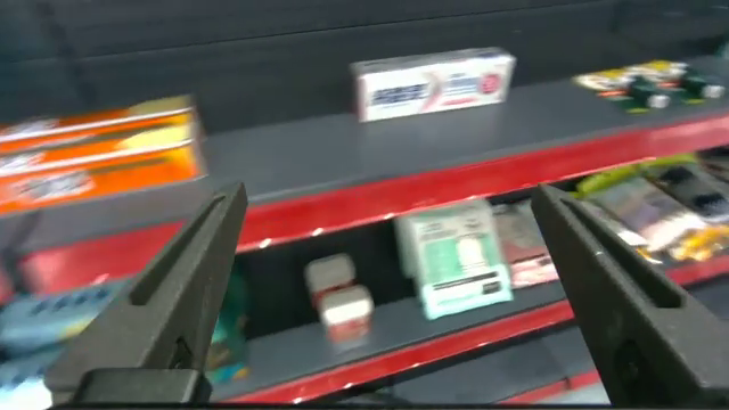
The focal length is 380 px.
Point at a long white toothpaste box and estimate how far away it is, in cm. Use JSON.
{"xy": [431, 83], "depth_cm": 44.3}
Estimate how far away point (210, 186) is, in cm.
37.4
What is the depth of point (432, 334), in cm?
68.9
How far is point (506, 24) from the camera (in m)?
0.641
